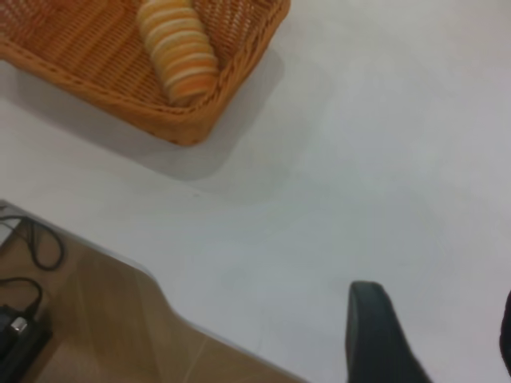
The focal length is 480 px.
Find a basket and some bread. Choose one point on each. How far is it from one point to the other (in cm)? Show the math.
Basket: pixel (120, 72), depth ≈ 52.3 cm
Bread: pixel (176, 48), depth ≈ 47.7 cm
Offset in the image plane ≈ 6.8 cm
Depth offset = 52.3 - 47.7 = 4.6 cm
Distance = sqrt(offset in the image plane^2 + depth offset^2) = sqrt(6.8^2 + 4.6^2) = 8.2 cm
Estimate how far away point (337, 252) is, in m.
0.45
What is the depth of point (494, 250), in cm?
46.3
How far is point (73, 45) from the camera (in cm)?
53.7
